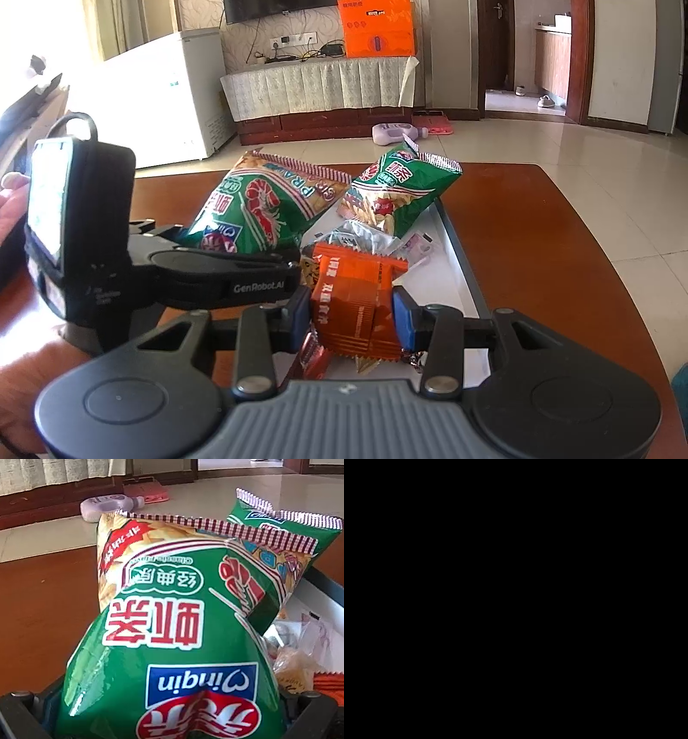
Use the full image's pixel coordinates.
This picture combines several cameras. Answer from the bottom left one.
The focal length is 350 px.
sensor-to-green prawn-cracker bag located at 167,629 distance (mm)	91
the spot at pixel 57,632 → the green prawn-cracker bag located at 167,629 length (mm)	224
which farther the spot at pixel 147,649 or the spot at pixel 34,544	spot at pixel 34,544
3D distance between the spot at pixel 238,547 and the spot at pixel 147,649 (mm)	50
the spot at pixel 190,462 / the spot at pixel 34,544 distance (mm)	1184
the spot at pixel 267,605–the spot at pixel 200,663 distance (mm)	44
